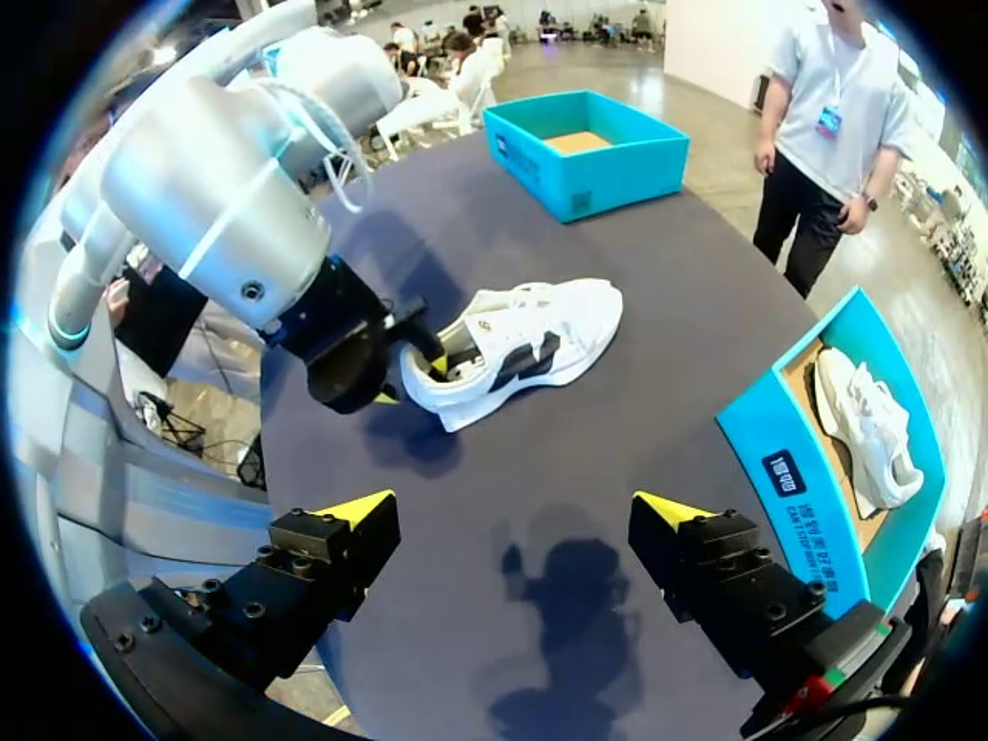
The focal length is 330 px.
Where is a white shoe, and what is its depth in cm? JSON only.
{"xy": [525, 346], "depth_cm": 34.5}
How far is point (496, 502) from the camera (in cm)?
35.7
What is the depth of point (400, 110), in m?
1.121
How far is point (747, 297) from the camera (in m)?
0.427
